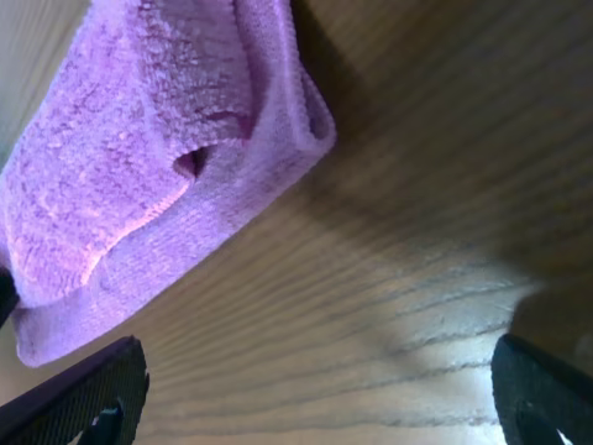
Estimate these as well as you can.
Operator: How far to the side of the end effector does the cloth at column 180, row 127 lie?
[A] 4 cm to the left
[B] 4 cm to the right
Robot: [A]
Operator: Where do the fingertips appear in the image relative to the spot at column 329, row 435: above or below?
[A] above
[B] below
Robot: [A]
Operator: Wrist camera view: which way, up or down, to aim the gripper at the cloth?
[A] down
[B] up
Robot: [B]
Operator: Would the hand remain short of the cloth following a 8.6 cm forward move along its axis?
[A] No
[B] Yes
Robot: [A]
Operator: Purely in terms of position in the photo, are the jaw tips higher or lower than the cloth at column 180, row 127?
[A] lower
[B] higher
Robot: [A]
